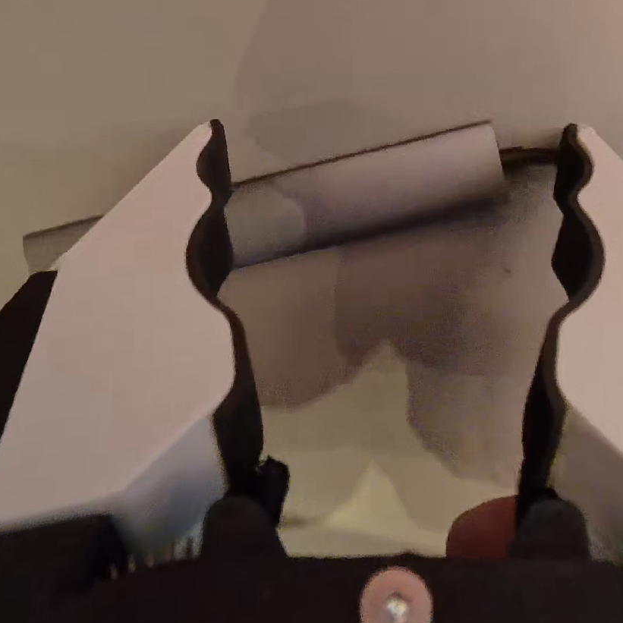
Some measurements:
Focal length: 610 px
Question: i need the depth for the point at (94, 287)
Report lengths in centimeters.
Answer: 9.2 centimeters

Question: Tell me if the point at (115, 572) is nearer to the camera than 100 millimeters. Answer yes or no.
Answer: yes

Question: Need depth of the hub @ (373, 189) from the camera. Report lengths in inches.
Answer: 5.7 inches

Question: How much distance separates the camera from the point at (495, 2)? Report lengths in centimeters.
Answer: 13.4 centimeters

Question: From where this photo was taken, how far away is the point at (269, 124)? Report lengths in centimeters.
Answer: 15.4 centimeters

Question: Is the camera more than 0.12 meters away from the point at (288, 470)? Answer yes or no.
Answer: yes

